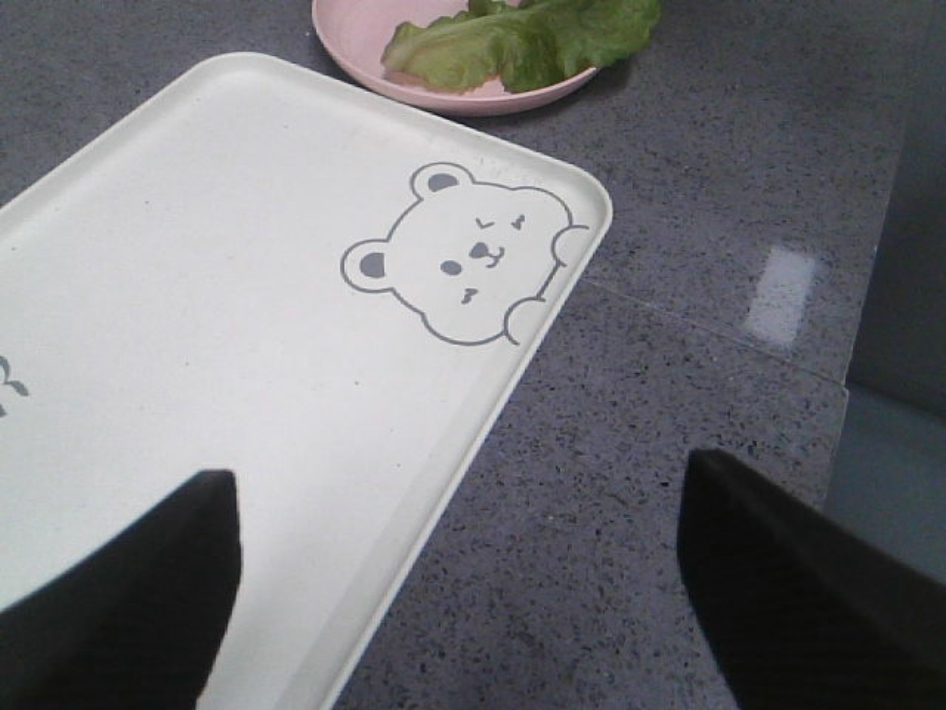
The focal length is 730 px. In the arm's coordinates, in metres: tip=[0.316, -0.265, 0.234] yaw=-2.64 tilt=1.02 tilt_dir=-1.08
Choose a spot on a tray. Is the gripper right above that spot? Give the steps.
Tray: pixel (293, 281)
Spot straight below the gripper: (432, 700)
Gap right in the picture ≈ -0.072 m
Gap up in the picture ≈ 0.183 m
Picture right, in the arm's axes = (cos(yaw), sin(yaw)) = (cos(-2.64), sin(-2.64)) = (-0.877, -0.481)
Picture up, in the arm's axes = (-sin(yaw), cos(yaw)) = (0.481, -0.877)
Move = gap right × picture right + gap up × picture up = -0.072 × (-0.877, -0.481) + 0.183 × (0.481, -0.877) = (0.151, -0.126) m
Goal = tip + move = (0.316, -0.265) + (0.151, -0.126) = (0.467, -0.391) m
Distance to move = √(0.151² + (-0.126)²) = 0.197 m
Lined up (within 0.02 m)? 0.197 ≥ 0.02, so no
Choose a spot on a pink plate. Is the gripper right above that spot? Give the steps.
Pink plate: pixel (352, 28)
Spot straight below the gripper: (432, 700)
Gap right in the picture ≈ -0.060 m
Gap up in the picture ≈ 0.390 m
Picture right, in the arm's axes = (cos(yaw), sin(yaw)) = (cos(-2.64), sin(-2.64)) = (-0.877, -0.481)
Picture up, in the arm's axes = (-sin(yaw), cos(yaw)) = (0.481, -0.877)
Move = gap right × picture right + gap up × picture up = -0.060 × (-0.877, -0.481) + 0.390 × (0.481, -0.877) = (0.240, -0.313) m
Goal = tip + move = (0.316, -0.265) + (0.240, -0.313) = (0.556, -0.578) m
Distance to move = √(0.240² + (-0.313)²) = 0.394 m
Lined up (within 0.02 m)? 0.394 ≥ 0.02, so no
